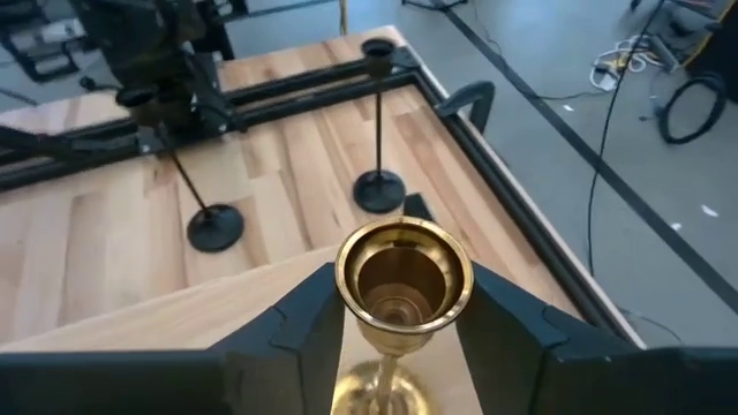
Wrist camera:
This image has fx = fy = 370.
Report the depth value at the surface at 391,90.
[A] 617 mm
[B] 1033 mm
A
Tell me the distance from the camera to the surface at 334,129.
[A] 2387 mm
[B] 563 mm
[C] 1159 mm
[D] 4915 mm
B
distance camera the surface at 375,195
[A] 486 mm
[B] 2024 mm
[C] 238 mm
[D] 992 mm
A
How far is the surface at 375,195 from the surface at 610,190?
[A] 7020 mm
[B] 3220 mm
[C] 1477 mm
C
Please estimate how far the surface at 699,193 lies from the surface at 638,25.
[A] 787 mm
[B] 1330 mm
B
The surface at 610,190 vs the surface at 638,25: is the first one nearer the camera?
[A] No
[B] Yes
B
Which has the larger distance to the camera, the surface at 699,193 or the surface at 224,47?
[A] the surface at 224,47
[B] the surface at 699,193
B
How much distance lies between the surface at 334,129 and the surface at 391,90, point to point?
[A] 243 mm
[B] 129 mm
B
